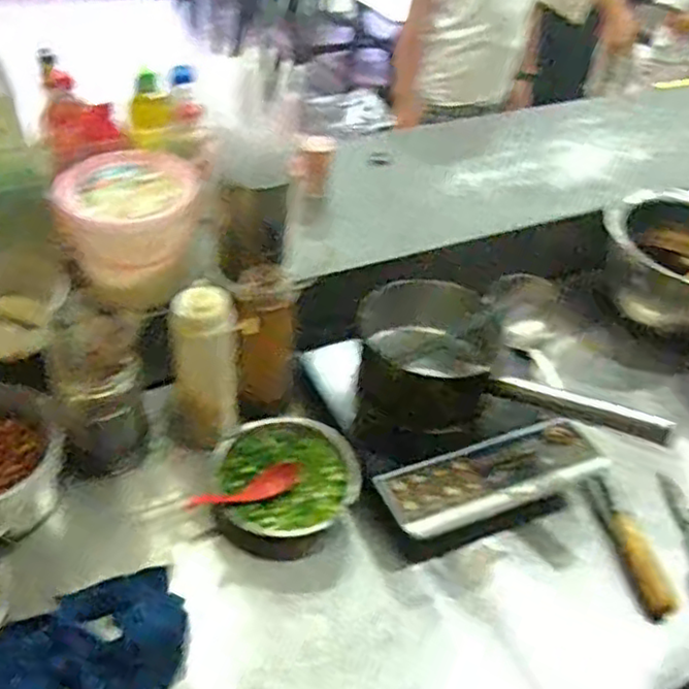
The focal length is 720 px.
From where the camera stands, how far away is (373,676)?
28.00 inches

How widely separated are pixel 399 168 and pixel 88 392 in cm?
66.8

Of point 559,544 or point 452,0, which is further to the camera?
point 452,0

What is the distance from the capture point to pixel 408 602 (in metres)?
0.764

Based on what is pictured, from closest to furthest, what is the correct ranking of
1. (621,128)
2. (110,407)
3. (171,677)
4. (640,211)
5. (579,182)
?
1. (171,677)
2. (110,407)
3. (640,211)
4. (579,182)
5. (621,128)

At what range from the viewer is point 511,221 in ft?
3.885

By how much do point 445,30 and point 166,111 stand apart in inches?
39.32

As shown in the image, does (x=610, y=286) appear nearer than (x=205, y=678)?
No

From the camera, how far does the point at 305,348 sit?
910mm

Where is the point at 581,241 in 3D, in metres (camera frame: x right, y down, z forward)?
(0.363, -0.158, 1.124)

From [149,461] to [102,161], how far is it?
0.371 m

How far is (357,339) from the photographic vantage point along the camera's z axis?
3.042 feet

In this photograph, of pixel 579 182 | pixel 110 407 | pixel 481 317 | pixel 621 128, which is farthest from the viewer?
pixel 621 128

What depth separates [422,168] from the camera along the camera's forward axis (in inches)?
47.11

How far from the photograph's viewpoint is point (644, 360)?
1.122 meters

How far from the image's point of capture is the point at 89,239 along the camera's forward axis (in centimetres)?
77.7

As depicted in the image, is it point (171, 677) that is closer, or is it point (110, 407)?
point (171, 677)

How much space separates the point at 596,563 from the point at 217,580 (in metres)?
0.418

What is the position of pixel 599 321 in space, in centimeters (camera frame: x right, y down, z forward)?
(39.4, -3.6, 113.4)

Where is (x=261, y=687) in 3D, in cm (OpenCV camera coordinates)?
(-8.0, 32.8, 68.6)

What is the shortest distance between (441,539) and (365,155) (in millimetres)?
685

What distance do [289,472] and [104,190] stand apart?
1.290ft

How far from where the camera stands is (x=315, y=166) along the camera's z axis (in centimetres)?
103.7
